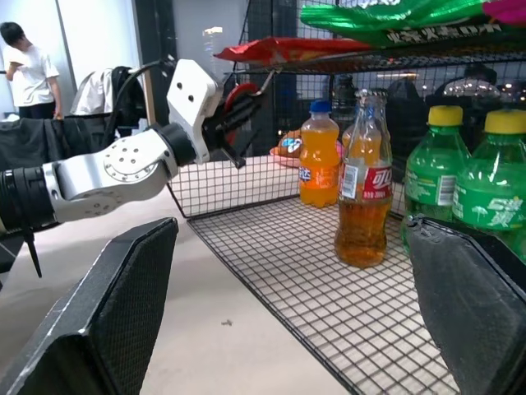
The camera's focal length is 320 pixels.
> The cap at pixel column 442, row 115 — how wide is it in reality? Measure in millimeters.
Roughly 20 mm.
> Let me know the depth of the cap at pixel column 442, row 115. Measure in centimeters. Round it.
Roughly 31 cm.
